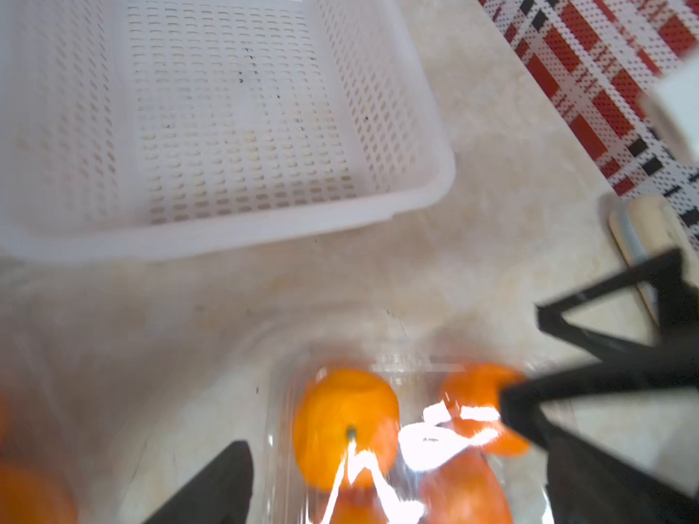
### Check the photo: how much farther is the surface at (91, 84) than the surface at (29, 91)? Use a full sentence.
With the surface at (29, 91) set to zero depth, the surface at (91, 84) sits at 6.4 cm.

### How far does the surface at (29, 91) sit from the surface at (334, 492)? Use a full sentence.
The Euclidean distance from the surface at (334, 492) to the surface at (29, 91) measures 31.5 cm.

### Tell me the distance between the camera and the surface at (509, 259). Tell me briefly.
The depth of the surface at (509, 259) is 35.0 cm.

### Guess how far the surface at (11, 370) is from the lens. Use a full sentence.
The image puts the surface at (11, 370) at a depth of 25.3 cm.

